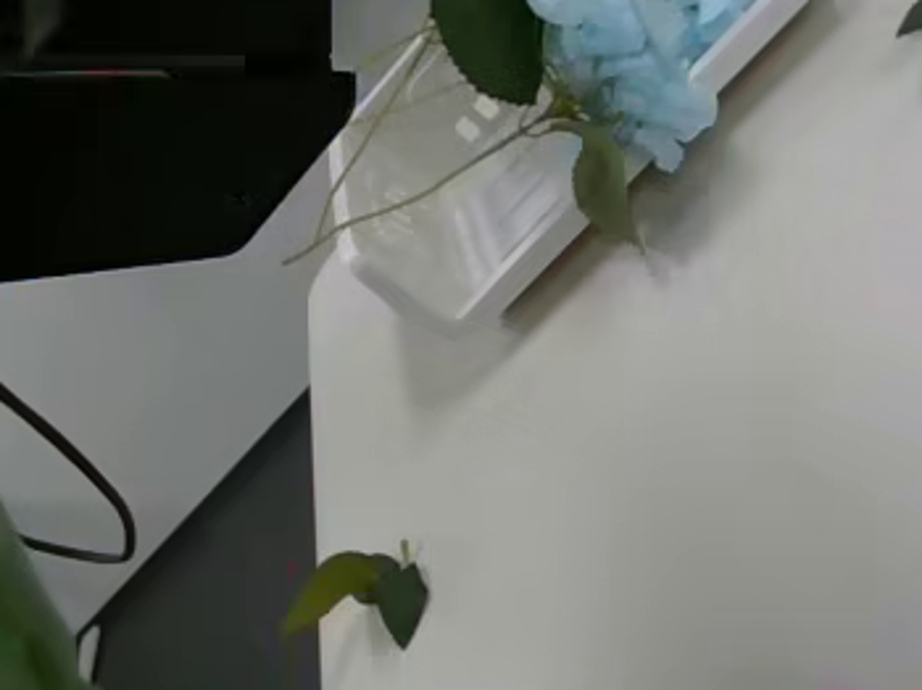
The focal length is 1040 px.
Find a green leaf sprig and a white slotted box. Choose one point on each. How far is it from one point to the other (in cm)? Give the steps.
Green leaf sprig: pixel (404, 596), depth ≈ 63.1 cm
White slotted box: pixel (464, 251), depth ≈ 81.7 cm
Gap across the image ≈ 22.5 cm
Depth gap = 81.7 − 63.1 = 18.6 cm
Total distance = √(gap across the image² + depth gap²) = √(22.5² + 18.6²) = 29.2 cm
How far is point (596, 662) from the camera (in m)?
0.492
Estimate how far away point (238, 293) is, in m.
2.775
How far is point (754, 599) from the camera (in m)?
0.442
